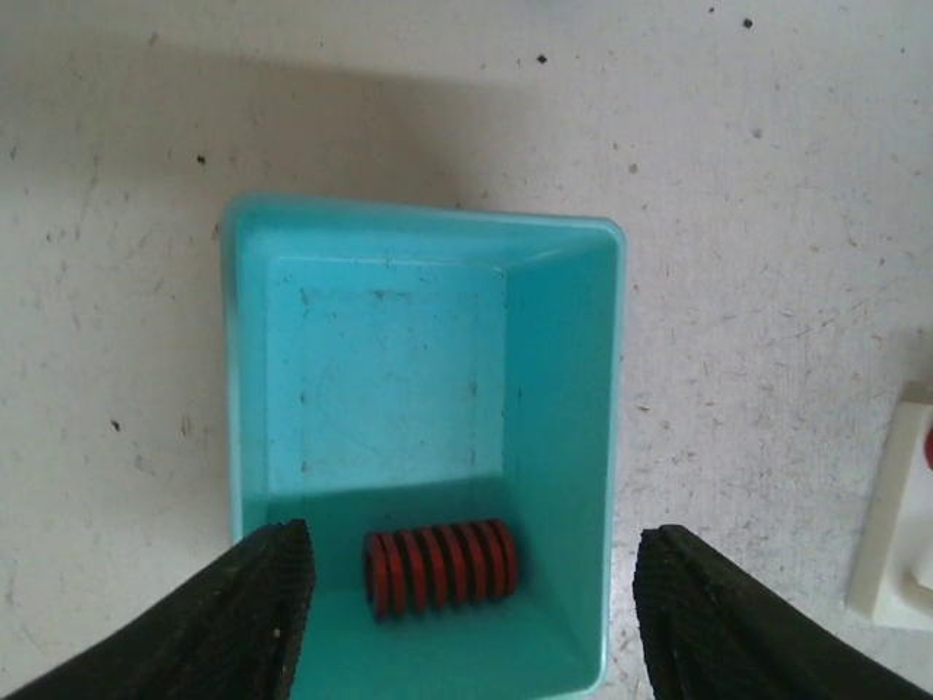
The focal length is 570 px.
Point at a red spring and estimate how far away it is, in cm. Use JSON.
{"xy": [461, 562], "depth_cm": 20.1}
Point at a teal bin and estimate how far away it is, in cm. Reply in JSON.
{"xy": [426, 356], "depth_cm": 21.8}
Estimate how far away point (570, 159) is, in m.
0.233
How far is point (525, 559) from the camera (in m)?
0.218
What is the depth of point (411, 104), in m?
0.210
